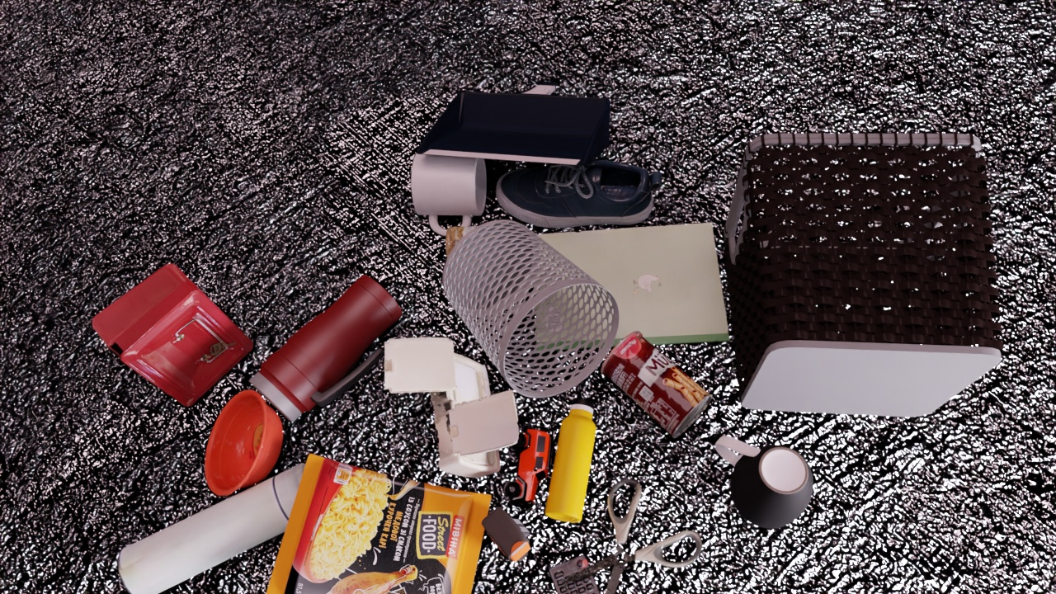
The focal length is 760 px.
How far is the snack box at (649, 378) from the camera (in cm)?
92.5
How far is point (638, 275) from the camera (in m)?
1.023
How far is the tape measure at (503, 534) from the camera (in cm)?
86.5
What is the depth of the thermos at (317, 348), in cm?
98.3
